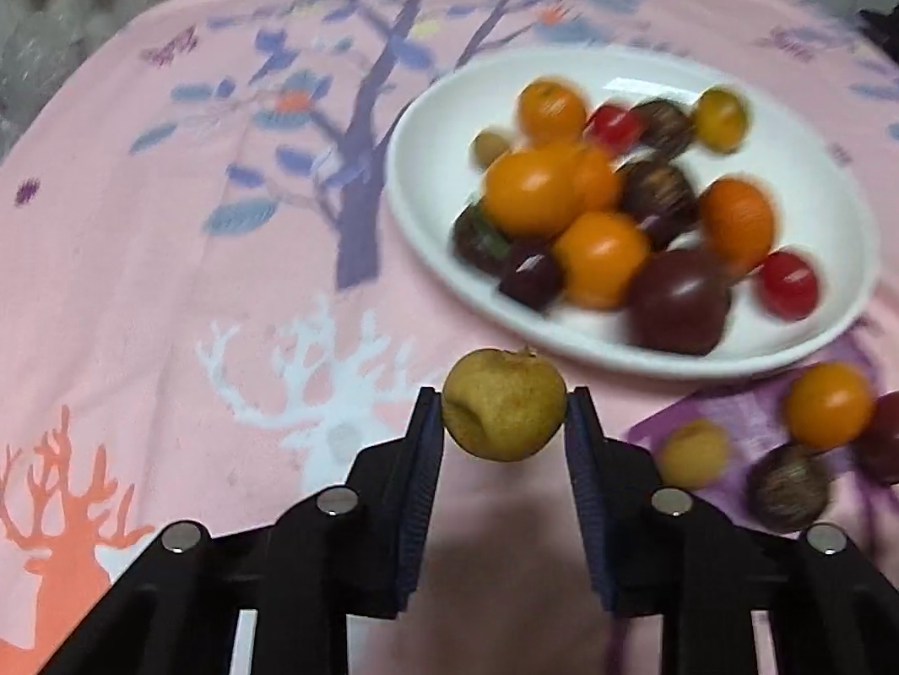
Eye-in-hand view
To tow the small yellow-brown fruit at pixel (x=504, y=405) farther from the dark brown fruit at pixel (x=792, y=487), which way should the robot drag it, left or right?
left

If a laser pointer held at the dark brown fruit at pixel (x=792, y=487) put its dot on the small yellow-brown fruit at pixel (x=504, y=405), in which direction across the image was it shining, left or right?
left

